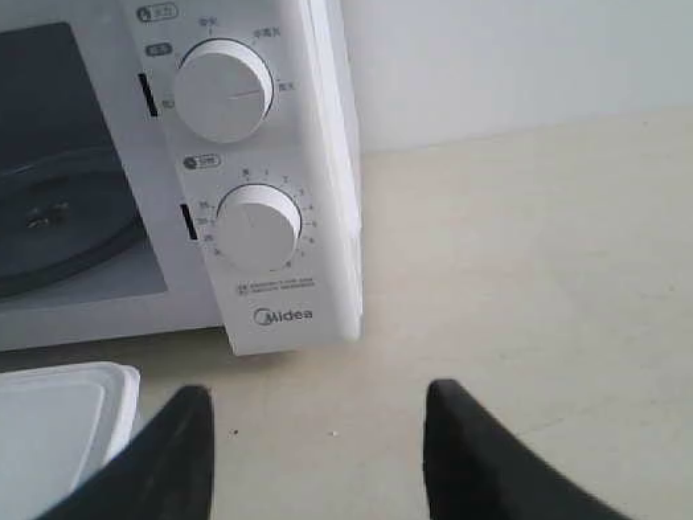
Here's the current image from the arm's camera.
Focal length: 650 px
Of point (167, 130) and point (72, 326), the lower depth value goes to point (167, 130).
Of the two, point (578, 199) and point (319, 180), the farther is point (578, 199).
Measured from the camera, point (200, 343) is 44.8 cm away.
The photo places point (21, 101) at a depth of 61.3 cm.
